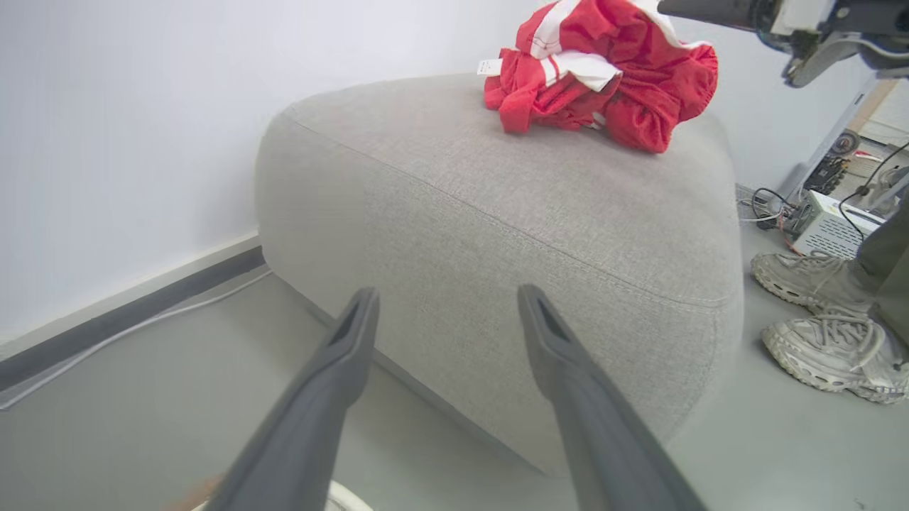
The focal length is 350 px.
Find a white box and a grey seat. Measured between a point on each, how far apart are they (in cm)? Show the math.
White box: pixel (823, 224), depth ~ 91.8 cm
Grey seat: pixel (533, 213), depth ~ 28.2 cm
Gap across the image ~ 96.3 cm
Depth gap = 91.8 - 28.2 = 63.6 cm
Distance = sqrt(gap across the image**2 + depth gap**2) = sqrt(96.3**2 + 63.6**2) = 115.4 cm
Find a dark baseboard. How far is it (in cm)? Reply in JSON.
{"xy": [128, 312], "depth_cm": 48.5}
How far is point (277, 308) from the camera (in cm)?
55.3
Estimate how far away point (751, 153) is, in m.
1.099
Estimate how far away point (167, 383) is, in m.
0.425
